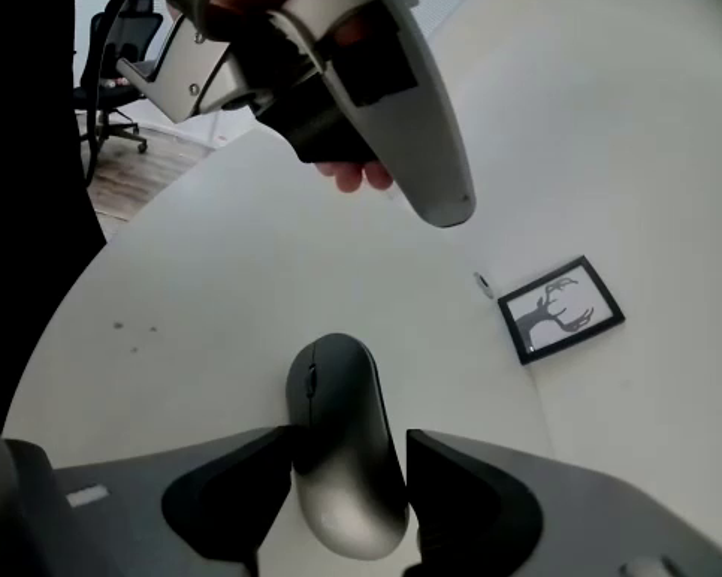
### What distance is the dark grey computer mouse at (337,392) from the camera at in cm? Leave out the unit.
9

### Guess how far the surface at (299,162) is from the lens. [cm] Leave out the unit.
33

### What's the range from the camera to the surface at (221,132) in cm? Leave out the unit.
197

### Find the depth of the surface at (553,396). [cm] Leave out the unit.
33

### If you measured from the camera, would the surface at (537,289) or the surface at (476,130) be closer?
surface at (537,289)

